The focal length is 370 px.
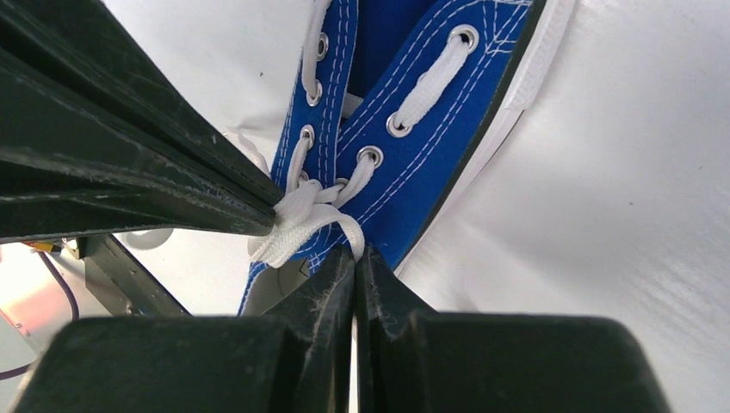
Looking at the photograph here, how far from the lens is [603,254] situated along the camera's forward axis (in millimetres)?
153

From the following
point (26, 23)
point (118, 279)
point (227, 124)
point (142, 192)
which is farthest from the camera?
point (118, 279)

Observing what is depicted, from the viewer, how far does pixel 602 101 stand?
0.442 ft

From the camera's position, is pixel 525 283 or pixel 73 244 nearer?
pixel 525 283

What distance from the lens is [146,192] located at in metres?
0.094

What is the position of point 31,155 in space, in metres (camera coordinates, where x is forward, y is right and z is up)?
(0.061, -0.055, 0.008)

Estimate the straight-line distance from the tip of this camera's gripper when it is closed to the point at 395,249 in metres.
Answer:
0.022

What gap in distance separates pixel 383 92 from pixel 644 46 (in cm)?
8.9

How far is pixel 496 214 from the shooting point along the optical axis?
0.170 metres

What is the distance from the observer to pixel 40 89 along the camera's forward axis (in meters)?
0.063

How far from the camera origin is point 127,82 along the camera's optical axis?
0.246 ft

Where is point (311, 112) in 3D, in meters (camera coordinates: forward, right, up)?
(0.139, -0.019, 0.035)

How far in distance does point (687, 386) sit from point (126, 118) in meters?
0.224

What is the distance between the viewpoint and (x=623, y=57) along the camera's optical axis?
127 millimetres

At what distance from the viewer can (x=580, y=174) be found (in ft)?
0.481

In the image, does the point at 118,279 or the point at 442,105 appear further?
the point at 118,279

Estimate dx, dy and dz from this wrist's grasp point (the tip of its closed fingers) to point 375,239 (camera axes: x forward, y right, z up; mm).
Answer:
(7, 8, 4)

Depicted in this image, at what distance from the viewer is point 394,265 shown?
17.0 cm

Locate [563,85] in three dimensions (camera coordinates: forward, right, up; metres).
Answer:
(0.139, 0.076, 0.045)

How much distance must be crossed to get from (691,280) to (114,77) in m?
0.196

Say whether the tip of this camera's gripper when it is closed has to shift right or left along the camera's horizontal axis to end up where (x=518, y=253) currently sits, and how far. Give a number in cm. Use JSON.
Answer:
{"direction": "right", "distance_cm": 7.5}

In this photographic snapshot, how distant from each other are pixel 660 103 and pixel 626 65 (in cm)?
1.7

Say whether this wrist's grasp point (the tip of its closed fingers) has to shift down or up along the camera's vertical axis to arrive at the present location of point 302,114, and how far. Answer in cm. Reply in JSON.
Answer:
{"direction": "up", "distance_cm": 5.3}

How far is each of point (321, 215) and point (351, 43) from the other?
59 millimetres

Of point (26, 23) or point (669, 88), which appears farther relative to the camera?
point (669, 88)

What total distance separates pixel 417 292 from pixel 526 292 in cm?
5.8

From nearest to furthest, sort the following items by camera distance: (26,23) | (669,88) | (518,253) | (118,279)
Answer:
1. (26,23)
2. (669,88)
3. (518,253)
4. (118,279)
